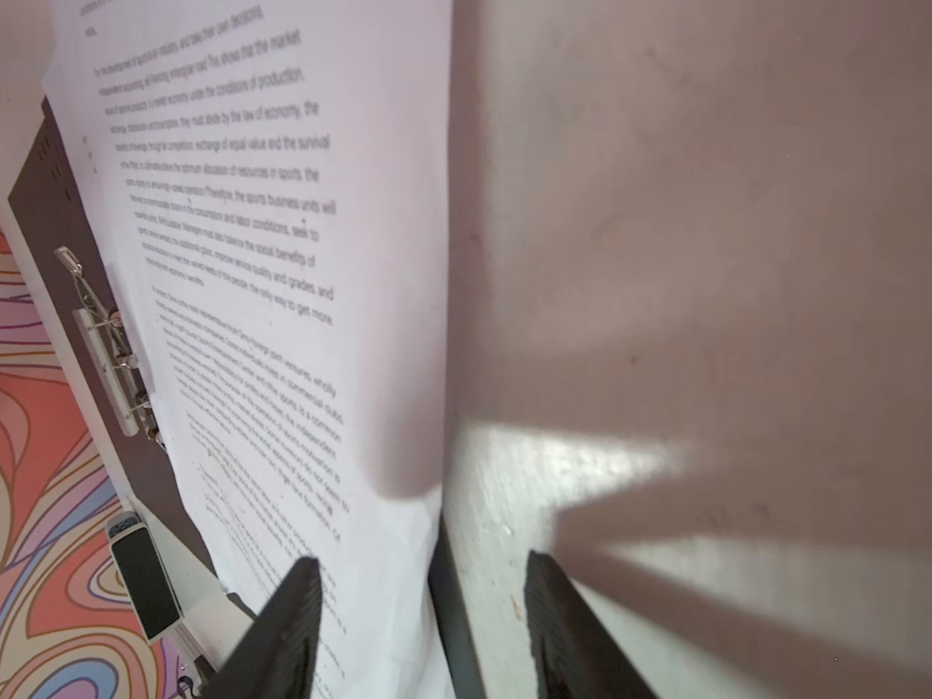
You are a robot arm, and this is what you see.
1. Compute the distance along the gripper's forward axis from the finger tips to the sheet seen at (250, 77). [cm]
approximately 5.3 centimetres
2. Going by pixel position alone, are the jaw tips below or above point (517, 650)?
above
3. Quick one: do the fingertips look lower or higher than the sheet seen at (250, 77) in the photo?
lower
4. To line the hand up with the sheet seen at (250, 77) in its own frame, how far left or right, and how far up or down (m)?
0.037 metres left, 0.090 metres up
